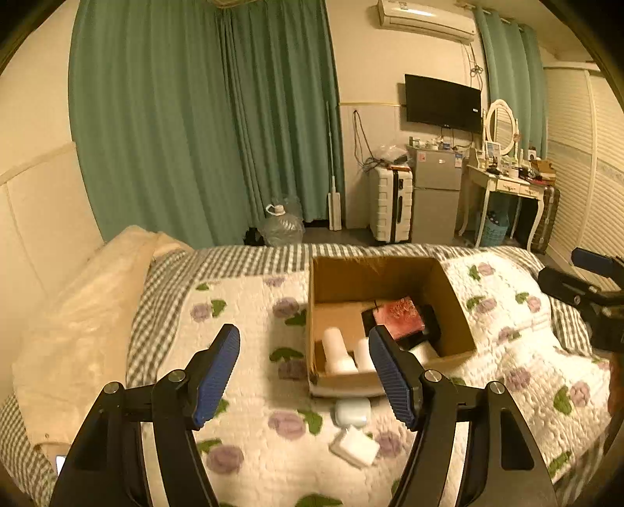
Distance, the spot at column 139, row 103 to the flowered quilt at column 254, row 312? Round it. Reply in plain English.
A string stretched from the spot at column 139, row 103 to the flowered quilt at column 254, row 312 would measure 123 cm.

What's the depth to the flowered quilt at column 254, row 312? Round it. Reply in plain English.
The flowered quilt at column 254, row 312 has a depth from the camera of 43 cm.

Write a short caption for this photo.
Gripper above a cardboard box on a bed

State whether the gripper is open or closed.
Open

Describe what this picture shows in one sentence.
A black gripper with blue-grey pads reaches over a bed with a floral quilt, where an open cardboard box holds white items and a red and black package, in a bedroom with green curtains, a wall-mounted TV and a small fridge.

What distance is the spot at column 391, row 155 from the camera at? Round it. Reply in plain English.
The distance from the camera to the spot at column 391, row 155 comes out to 148 cm.

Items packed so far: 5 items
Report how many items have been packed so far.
5 items

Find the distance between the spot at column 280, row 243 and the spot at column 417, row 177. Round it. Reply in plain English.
The real-world distance between the spot at column 280, row 243 and the spot at column 417, row 177 is approximately 110 cm.

